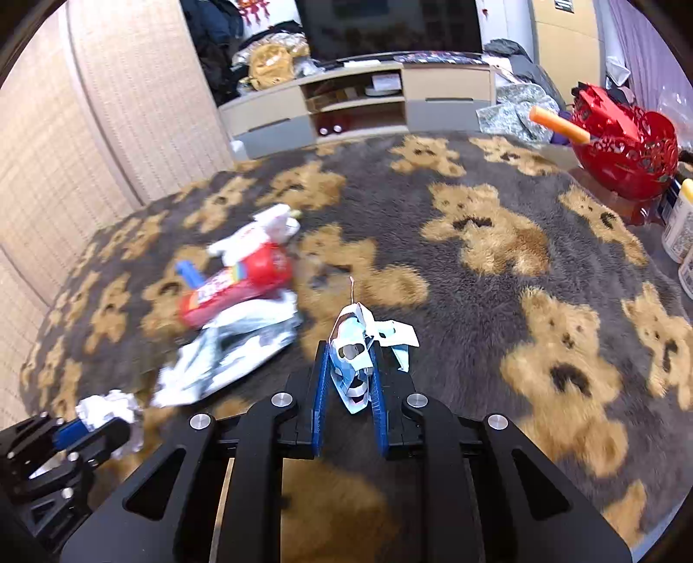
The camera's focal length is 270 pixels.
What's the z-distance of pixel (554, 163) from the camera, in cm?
26
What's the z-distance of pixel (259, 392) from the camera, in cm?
15
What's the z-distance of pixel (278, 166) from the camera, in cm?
37
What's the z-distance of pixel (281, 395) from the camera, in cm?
8
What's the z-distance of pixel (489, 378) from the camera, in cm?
13
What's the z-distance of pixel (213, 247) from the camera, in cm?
25
